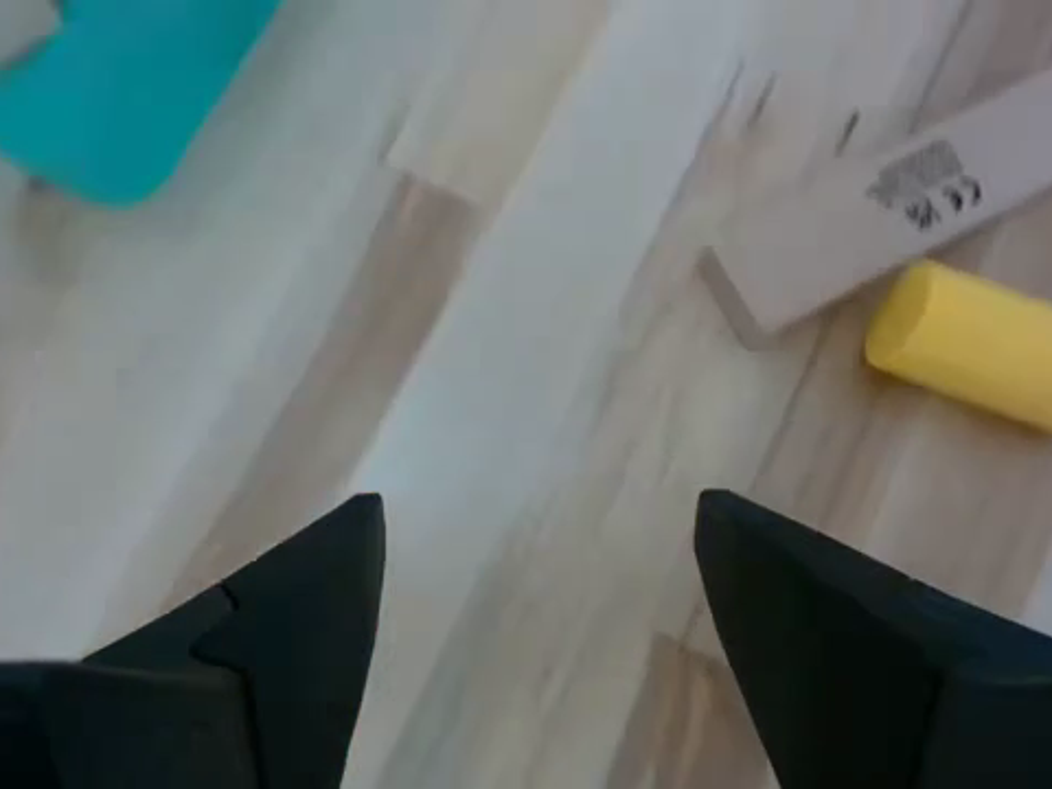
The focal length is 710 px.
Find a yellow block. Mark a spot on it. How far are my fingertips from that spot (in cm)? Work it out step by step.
Where the fingertips would meet: pixel (539, 526), depth ≈ 11.0 cm
Yellow block: pixel (976, 340), depth ≈ 17.3 cm
Forward = object depth − fingertip depth = 17.3 − 11.0 = 6.3 cm
Right of the fingertips ≈ 11.3 cm
Down from the fingertips ≈ -3.4 cm
Straight-line distance = √(forward² + right² + down²) = √(6.3² + 11.3² + (-3.4)²) = 13.4 cm
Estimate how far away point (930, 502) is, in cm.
19.2
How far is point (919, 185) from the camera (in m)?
0.192
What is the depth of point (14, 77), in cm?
22.0
